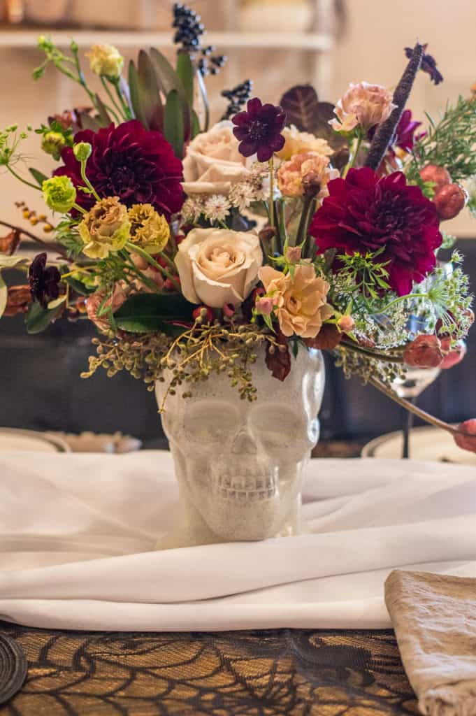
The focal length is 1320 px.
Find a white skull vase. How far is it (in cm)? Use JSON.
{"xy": [242, 452], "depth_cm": 97.5}
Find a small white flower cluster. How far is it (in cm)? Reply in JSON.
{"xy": [233, 198], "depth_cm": 93.1}
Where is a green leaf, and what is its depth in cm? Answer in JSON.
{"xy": [170, 84], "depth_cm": 103.7}
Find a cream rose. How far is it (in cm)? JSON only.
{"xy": [218, 266], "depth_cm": 89.5}
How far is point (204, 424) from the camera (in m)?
0.973
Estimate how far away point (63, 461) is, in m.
1.169
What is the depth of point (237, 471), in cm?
97.8
